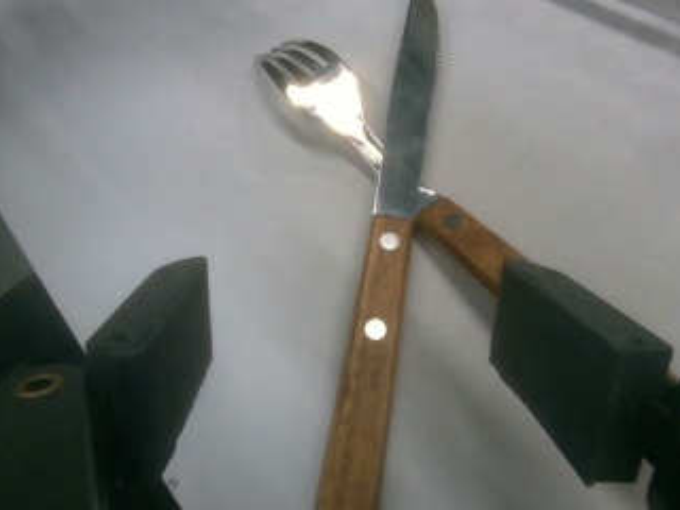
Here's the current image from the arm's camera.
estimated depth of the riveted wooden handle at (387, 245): 0.14 metres
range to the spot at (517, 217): 0.15 metres
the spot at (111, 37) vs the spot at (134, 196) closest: the spot at (134, 196)
